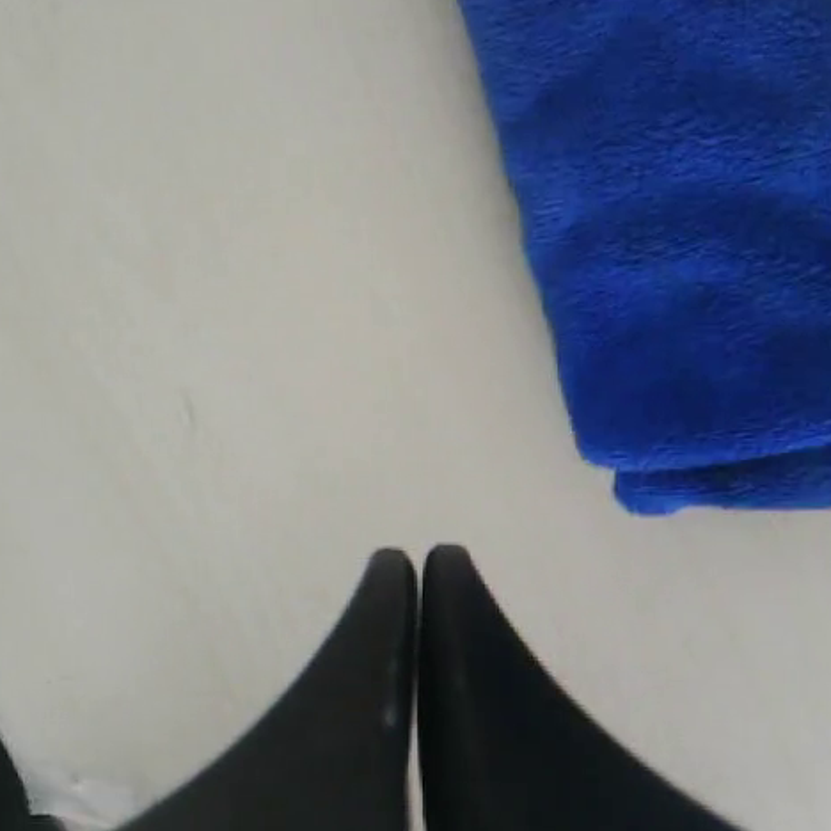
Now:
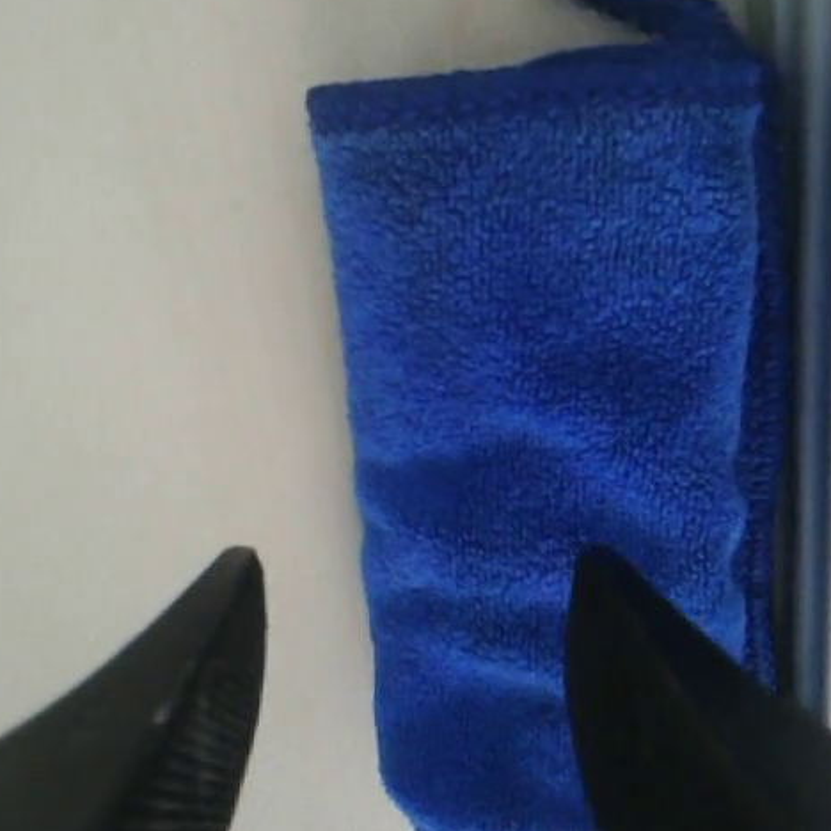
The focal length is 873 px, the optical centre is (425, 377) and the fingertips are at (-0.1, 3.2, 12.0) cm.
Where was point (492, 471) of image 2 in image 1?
[607, 69]
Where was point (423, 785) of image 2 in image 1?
[611, 426]
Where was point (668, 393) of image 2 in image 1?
out of view
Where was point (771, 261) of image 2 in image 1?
out of view
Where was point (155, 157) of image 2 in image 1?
out of view
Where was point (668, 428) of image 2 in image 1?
out of view
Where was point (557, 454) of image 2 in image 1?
[660, 27]
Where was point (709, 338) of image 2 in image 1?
out of view
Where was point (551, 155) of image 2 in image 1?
out of view
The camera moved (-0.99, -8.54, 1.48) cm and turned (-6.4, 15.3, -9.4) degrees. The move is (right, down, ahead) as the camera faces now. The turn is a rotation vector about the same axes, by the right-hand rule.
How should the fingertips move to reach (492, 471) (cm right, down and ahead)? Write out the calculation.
In image 1: (607, 69)
Lens distortion: small
Without the rotation = (607, 69) rotated by (6.4, -15.3, 9.4) degrees = (431, -19)
Disparity in y = -19 - 471 = -490 px
Pixels from centre = -19 - 377 = -396 px
Depth = (focal length * move down - pixels from centre * move ahead) / disparity = (873 * (-8.54) - (-396) * 1.48) / (-490) = (-7455.42 - (-586.08)) / (-490) = -6869.34 / (-490) = 14.0 cm
Right of the camera = (x - centre x) * depth / focal length = (492 - 425) * 14.0 / 873 = 1.1 cm
Down from the camera = (y - centre y) * depth / focal length = (471 - 377) * 14.0 / 873 = 1.5 cm
Offset = (right, down, depth) - fingertips = (1.1, 1.5, 14.0) - (-0.1, 3.2, 12.0) = (1.2, -1.7, 2.0) cm
Between the fingers? no
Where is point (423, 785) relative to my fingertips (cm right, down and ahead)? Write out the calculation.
In image 1: (611, 426)
Lens distortion: small
Without the rotation = (611, 426) rotated by (6.4, -15.3, 9.4) degrees = (374, 338)
Disparity in y = 338 - 785 = -447 px
Pixels from centre = 338 - 377 = -39 px
Depth = (focal length * move down - pixels from centre * move ahead) / disparity = (873 * (-8.54) - (-39) * 1.48) / (-447) = (-7455.42 - (-57.72)) / (-447) = -7397.7 / (-447) = 16.5 cm
Right of the camera = (x - centre x) * depth / focal length = (423 - 425) * 16.5 / 873 = 0.0 cm
Down from the camera = (y - centre y) * depth / focal length = (785 - 377) * 16.5 / 873 = 7.7 cm
Offset = (right, down, depth) - fingertips = (0.0, 7.7, 16.5) - (-0.1, 3.2, 12.0) = (0.1, 4.5, 4.5) cm
Between the fingers? no
